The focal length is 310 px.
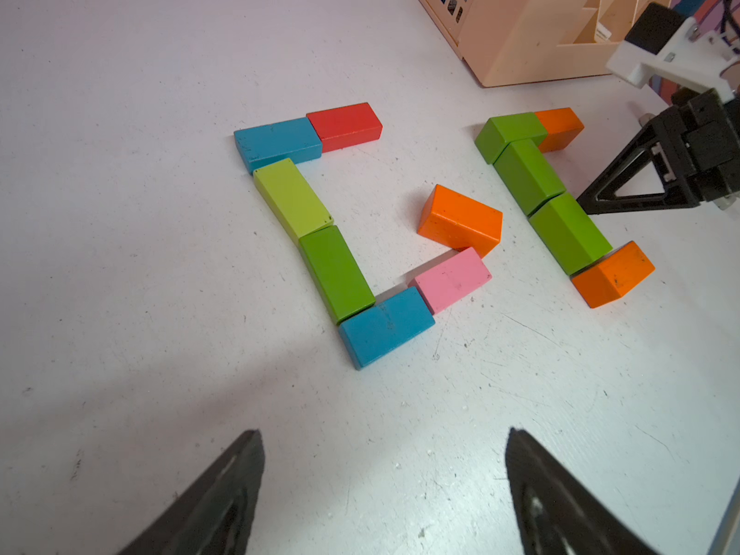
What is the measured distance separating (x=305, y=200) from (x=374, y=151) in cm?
9.2

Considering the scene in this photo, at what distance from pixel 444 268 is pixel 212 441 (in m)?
0.176

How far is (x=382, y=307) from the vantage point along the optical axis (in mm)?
206

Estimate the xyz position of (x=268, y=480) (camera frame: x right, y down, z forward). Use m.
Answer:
(-0.054, 0.102, 0.170)

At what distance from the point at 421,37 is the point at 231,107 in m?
0.251

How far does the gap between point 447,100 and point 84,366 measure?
36.6 cm

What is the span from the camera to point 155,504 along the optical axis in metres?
0.157

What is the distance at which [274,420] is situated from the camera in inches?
7.14

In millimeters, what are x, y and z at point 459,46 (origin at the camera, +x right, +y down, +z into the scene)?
(107, -260, 364)

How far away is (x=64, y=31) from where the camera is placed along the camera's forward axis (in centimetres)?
25.5

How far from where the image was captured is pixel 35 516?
14.7 centimetres

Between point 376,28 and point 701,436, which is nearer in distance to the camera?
point 701,436

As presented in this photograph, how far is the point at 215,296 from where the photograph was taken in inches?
7.91

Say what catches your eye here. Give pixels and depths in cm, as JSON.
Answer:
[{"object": "spare orange block", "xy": [460, 221], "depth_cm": 23.3}, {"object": "pink block", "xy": [453, 279], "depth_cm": 22.8}, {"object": "desk", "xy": [128, 240], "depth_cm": 20.2}]

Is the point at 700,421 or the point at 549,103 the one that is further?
the point at 549,103

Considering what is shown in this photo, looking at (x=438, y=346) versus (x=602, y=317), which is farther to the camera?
(x=602, y=317)

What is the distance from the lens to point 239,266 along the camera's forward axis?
0.695 ft

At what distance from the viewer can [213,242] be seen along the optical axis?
214 millimetres
